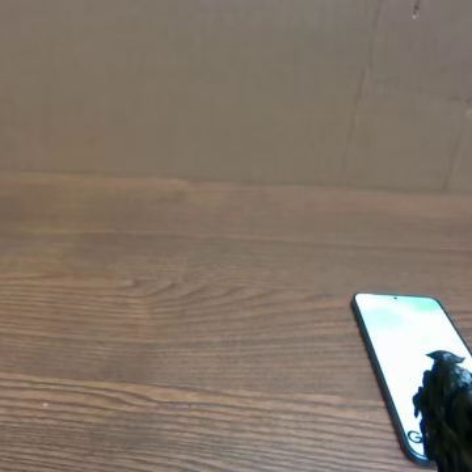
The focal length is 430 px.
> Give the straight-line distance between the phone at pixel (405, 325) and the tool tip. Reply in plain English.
Looks like 12.3 inches.
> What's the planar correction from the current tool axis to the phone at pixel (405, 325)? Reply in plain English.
Go 7.0 inches to the right and 5.8 inches down.
